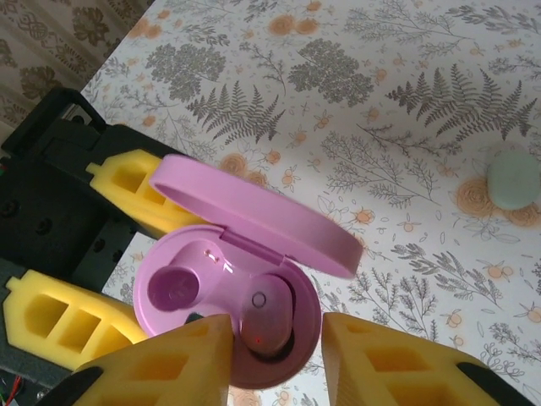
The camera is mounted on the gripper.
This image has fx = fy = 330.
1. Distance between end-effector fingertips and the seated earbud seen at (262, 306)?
9mm
